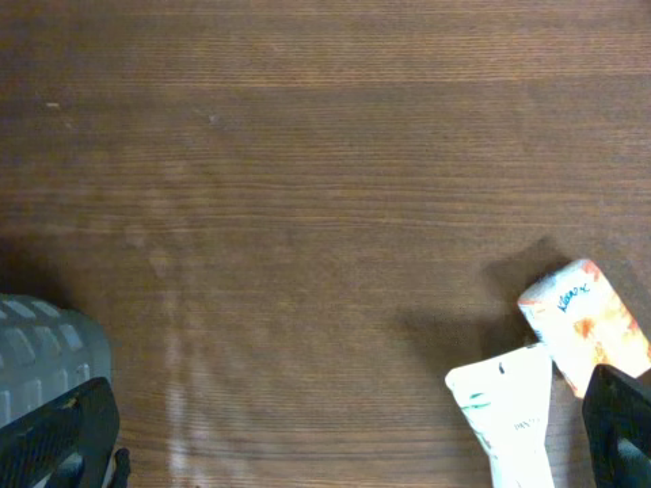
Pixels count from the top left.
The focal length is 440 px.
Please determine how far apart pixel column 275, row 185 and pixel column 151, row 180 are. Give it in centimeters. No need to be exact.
10
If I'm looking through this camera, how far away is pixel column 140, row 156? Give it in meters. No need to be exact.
0.34
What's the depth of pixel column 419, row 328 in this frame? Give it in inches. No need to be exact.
12
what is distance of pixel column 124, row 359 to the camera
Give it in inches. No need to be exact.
13
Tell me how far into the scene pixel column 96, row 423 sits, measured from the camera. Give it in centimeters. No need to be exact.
9
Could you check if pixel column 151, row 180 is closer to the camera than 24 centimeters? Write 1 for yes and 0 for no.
0
